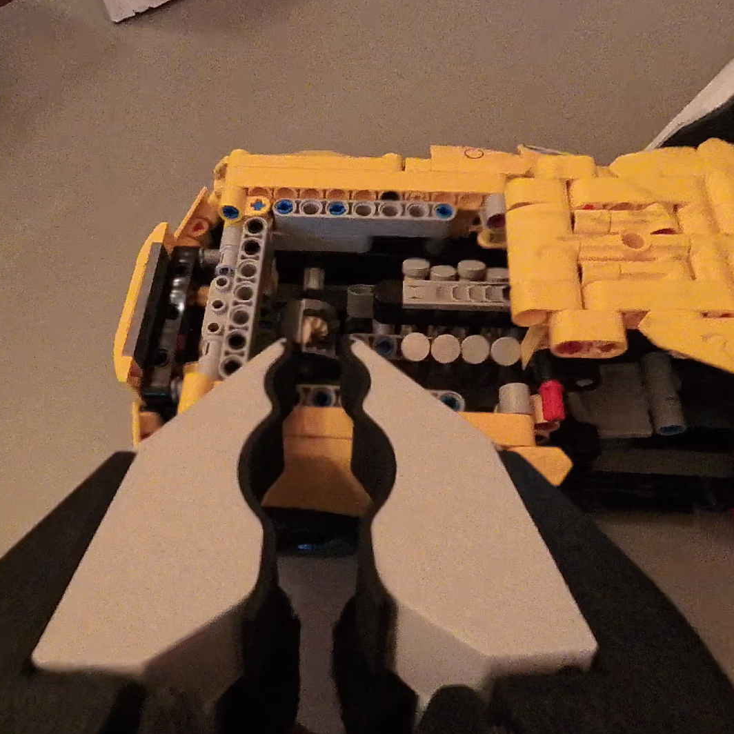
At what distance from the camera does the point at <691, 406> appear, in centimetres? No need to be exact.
16 centimetres.
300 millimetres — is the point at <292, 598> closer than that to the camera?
Yes
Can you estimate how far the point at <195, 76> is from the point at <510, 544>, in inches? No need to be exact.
Roughly 11 inches in a straight line.
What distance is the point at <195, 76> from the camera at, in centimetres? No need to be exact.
Maybe 28 centimetres.
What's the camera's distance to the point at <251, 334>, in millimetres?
147 millimetres, roughly.
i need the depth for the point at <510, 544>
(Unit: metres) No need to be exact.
It's about 0.08 metres away.
